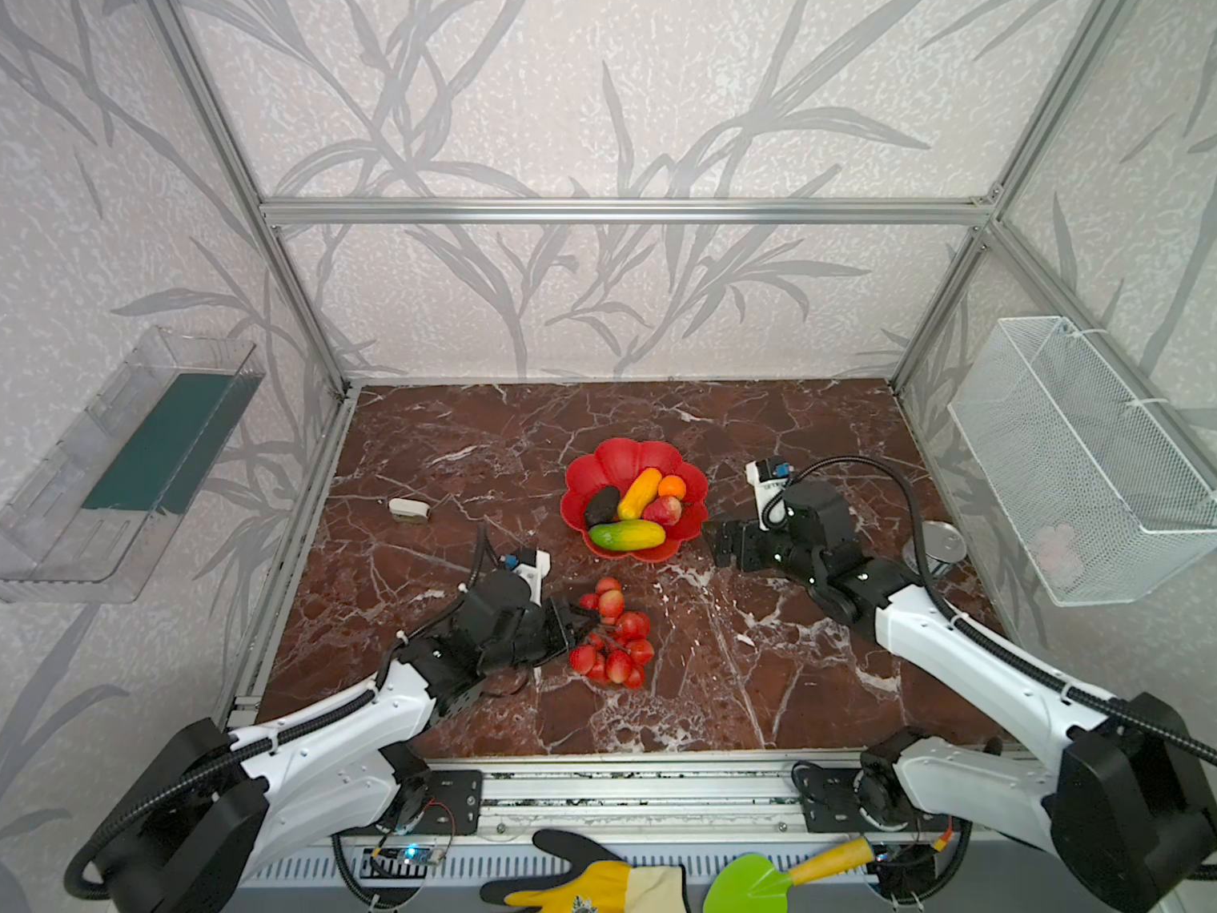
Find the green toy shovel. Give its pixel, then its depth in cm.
(745, 883), 70.0 cm
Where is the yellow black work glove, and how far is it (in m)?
(595, 879), 0.682 m
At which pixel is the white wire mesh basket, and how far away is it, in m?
(1086, 511), 0.792 m
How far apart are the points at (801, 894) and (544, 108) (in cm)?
108.0
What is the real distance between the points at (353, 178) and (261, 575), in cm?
67.7
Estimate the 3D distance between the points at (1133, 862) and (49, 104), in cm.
114.7
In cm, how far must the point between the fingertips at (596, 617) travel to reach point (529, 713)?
16.8
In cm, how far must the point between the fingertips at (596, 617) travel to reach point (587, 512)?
20.8
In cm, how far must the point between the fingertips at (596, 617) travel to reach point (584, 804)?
23.5
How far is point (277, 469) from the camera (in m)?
1.059
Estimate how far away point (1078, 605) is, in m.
0.725
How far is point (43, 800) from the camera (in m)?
0.609
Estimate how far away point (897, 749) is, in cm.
66.1
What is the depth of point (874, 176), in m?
0.949
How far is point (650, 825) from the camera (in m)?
0.744
